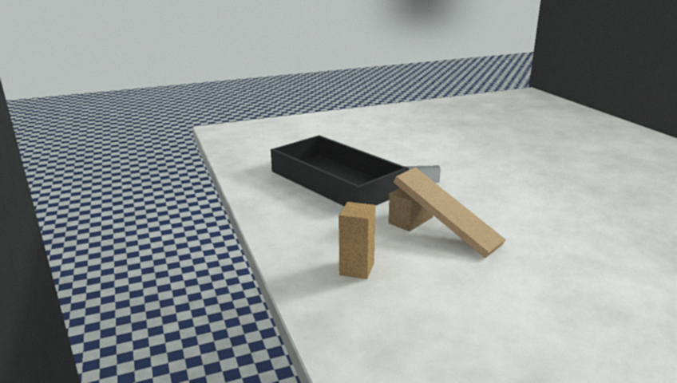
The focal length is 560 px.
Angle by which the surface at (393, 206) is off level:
90°
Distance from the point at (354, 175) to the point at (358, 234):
301 mm
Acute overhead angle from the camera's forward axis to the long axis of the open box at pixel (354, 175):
42°
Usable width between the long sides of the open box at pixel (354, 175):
96 mm
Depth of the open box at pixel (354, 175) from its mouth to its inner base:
36 mm
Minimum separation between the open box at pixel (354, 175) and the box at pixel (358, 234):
127 mm
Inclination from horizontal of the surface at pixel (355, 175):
0°
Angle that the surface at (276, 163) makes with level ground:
90°
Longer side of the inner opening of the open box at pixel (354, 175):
202 mm
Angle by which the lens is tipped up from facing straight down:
65°
